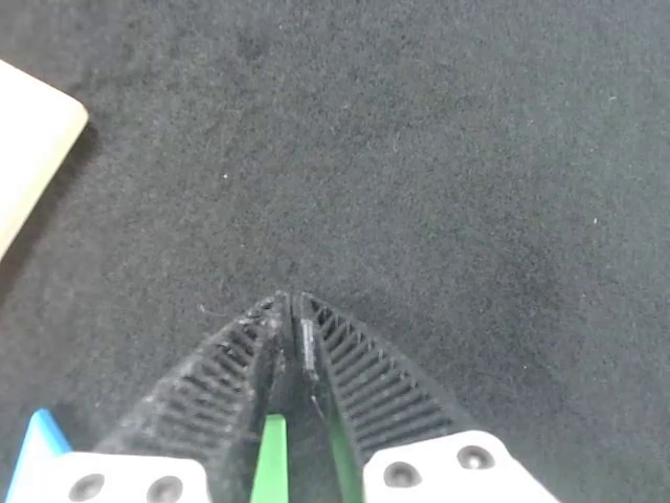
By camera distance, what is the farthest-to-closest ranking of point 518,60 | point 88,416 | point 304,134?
point 518,60, point 304,134, point 88,416

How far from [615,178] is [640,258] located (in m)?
0.03

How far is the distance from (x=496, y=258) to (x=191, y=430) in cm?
11.7

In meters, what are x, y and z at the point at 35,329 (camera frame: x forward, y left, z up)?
(0.126, 0.078, -0.022)

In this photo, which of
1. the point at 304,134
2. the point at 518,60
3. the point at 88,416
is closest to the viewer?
the point at 88,416

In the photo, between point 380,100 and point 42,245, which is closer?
point 42,245

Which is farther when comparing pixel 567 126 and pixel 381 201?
pixel 567 126

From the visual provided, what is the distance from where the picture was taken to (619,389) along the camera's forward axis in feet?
0.55

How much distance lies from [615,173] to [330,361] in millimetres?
143

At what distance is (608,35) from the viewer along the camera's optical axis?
190 millimetres

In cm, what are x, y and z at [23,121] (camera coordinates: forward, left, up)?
(12.8, 8.2, 3.3)

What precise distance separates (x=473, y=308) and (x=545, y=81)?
3.58 inches

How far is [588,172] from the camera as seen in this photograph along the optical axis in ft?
0.58

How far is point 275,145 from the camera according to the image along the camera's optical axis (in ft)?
0.49

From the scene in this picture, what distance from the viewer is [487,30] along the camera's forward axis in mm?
175

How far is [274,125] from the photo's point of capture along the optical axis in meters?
0.15

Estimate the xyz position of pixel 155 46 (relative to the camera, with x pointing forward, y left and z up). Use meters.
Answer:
(0.144, 0.052, 0.059)

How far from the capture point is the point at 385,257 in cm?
15.3

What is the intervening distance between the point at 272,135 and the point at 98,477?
0.10 m

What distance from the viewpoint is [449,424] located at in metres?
0.09

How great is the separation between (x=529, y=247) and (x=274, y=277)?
90 millimetres

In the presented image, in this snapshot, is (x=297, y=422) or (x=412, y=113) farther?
(x=412, y=113)

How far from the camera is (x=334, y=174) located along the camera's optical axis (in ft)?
0.50
